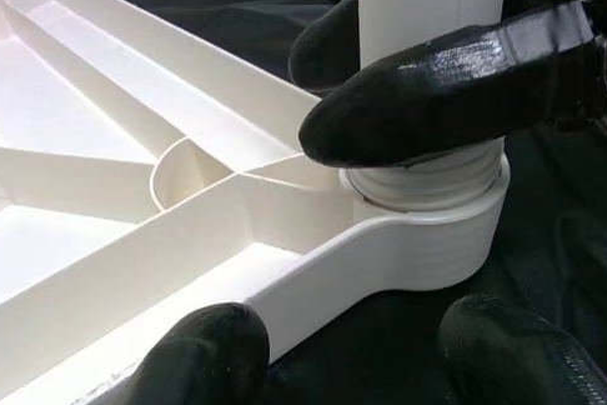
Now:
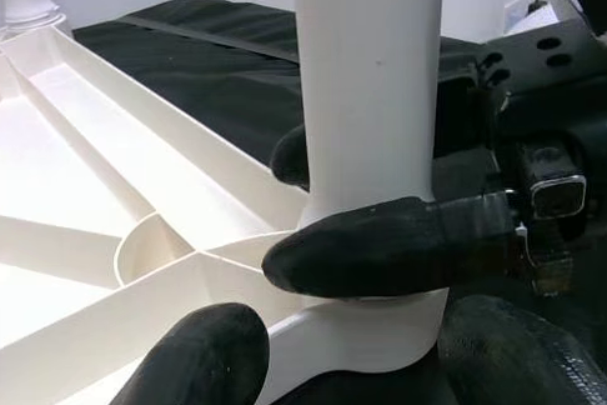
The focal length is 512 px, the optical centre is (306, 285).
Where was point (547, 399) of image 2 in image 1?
on the gripper
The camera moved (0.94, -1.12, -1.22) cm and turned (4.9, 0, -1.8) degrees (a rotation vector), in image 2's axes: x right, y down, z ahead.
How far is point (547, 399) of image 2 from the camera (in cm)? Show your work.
Same point in image 1: it moves with the camera, so can't triangulate
Estimated depth: about 6.5 cm
